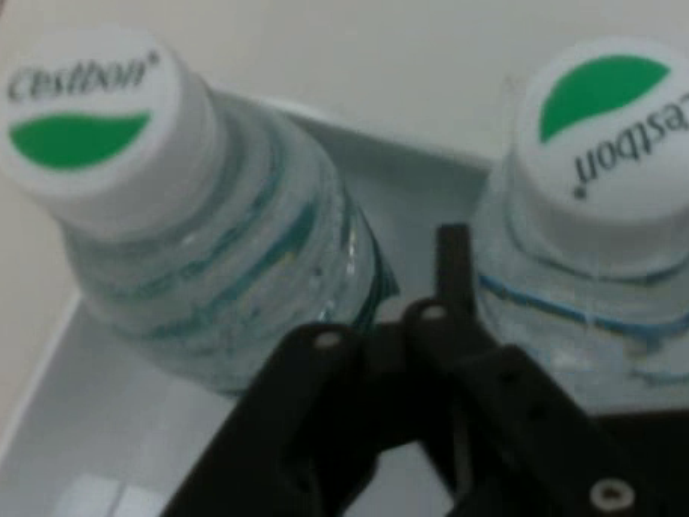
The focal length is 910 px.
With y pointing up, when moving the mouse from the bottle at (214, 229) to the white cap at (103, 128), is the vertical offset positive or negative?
Positive
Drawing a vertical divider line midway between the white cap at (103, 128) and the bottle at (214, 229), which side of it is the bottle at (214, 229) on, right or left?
Right
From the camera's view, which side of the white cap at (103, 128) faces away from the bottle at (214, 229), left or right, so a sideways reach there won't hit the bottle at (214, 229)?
Left
